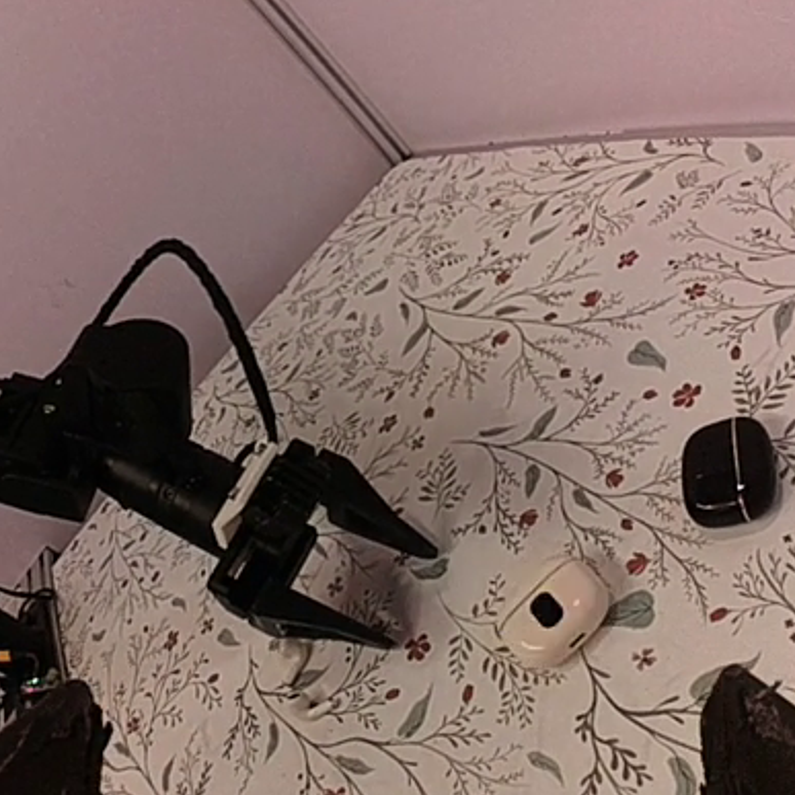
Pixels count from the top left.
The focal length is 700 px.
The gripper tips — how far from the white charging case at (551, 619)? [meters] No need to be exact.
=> 0.22 m
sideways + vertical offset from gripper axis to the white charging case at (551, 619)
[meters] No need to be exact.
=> 0.07 m right / 0.14 m down
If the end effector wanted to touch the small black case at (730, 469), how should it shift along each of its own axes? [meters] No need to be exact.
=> 0.15 m right / 0.08 m down / 0.17 m forward
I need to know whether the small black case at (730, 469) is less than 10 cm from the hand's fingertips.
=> no
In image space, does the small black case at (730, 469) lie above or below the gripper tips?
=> above
